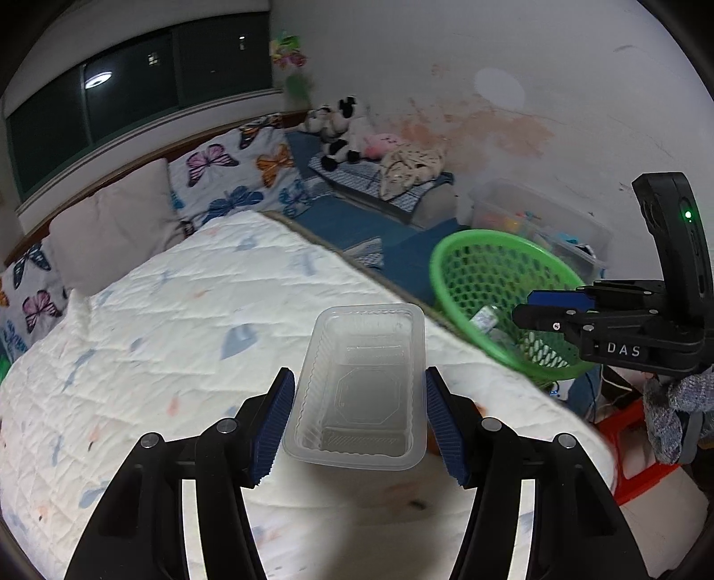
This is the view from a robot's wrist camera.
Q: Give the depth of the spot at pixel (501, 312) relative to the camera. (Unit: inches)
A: about 18.5 in
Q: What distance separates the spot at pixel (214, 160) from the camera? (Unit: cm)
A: about 85.3 cm
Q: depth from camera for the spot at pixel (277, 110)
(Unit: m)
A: about 1.562 m
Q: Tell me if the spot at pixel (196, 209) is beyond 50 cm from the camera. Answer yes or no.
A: yes
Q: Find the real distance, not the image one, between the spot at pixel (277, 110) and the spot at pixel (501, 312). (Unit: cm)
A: about 196.5 cm
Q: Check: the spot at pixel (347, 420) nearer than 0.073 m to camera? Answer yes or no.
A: no
